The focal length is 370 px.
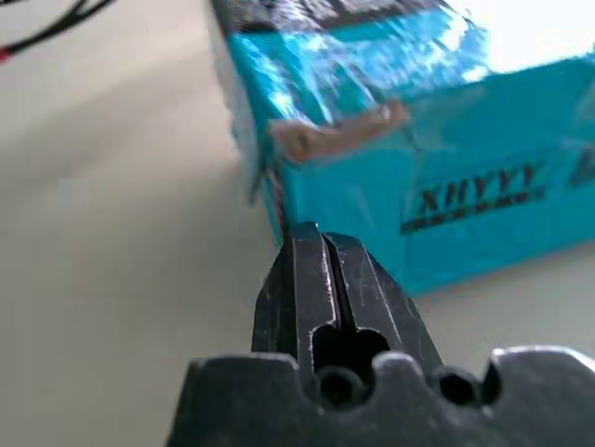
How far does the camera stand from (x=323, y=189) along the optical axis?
3.81 inches

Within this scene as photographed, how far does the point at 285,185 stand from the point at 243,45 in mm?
46

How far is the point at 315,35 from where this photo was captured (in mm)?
110

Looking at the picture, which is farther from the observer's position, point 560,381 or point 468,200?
point 468,200

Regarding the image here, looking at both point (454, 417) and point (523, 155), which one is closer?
point (454, 417)

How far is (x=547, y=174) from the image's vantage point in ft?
0.367

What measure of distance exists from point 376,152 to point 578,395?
0.062 metres

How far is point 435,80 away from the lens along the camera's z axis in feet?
0.297

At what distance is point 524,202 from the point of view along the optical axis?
118 mm

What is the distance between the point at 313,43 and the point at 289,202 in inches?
1.90

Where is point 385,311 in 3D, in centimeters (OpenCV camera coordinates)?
(1.7, 1.6, 6.6)

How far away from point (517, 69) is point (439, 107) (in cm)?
2.2

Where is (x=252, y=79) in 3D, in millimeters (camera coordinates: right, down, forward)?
(-11, -39, 99)

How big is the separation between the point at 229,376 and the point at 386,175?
0.066 meters

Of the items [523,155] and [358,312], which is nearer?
[358,312]

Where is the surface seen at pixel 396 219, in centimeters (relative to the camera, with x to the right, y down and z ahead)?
(3.1, -0.1, 11.0)

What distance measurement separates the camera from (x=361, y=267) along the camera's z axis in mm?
76

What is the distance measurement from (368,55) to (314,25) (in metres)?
0.024

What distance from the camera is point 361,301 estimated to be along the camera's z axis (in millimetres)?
67

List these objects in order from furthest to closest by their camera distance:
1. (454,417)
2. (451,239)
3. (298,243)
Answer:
(451,239) → (298,243) → (454,417)

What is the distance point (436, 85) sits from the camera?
8.9 cm

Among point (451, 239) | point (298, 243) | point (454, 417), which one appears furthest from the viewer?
point (451, 239)

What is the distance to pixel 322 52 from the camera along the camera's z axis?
105 millimetres
